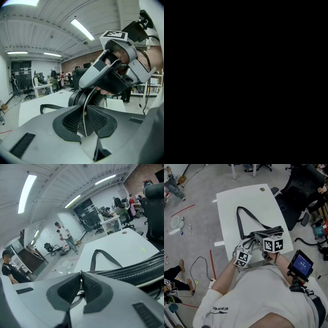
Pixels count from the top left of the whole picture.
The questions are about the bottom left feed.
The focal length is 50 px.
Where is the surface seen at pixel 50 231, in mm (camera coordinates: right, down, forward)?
(-2324, -1113, 3580)

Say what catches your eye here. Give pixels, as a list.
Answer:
- bag (138, 268)

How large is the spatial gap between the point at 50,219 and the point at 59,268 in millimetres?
3084

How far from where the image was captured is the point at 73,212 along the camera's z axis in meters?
4.286

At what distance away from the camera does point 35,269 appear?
3.270 meters

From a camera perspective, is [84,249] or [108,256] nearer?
[108,256]

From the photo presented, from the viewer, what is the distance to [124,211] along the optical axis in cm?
125.7

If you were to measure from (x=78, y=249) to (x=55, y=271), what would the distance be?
1.536 metres

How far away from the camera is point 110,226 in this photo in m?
2.333

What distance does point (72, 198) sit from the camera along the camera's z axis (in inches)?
102.63

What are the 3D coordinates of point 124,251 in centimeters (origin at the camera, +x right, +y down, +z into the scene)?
(29.2, 3.8, 30.6)

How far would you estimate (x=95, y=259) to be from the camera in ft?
1.304

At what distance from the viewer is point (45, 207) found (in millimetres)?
2098

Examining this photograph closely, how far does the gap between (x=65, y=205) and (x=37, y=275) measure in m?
4.952

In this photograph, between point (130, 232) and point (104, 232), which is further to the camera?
point (104, 232)

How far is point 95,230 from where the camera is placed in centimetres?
393.9

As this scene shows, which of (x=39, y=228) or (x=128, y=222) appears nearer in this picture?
(x=128, y=222)

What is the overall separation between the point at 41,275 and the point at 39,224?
3.670 meters
